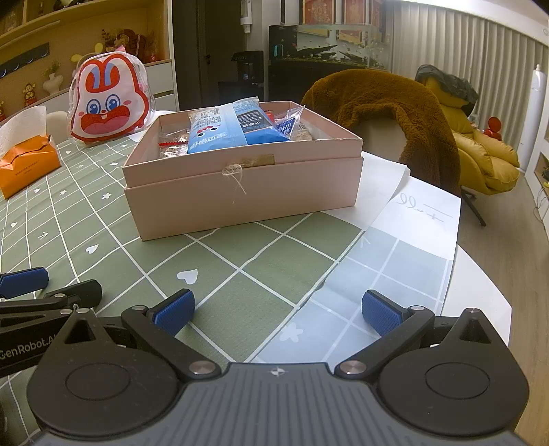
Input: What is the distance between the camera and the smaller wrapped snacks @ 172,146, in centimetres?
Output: 25.8 centimetres
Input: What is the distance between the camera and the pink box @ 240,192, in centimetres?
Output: 19.6 centimetres
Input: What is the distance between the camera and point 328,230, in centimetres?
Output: 20.9 centimetres
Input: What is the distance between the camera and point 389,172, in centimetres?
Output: 28.9 centimetres
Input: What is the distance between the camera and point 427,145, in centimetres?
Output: 45.5 centimetres
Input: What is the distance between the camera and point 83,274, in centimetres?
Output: 16.2 centimetres
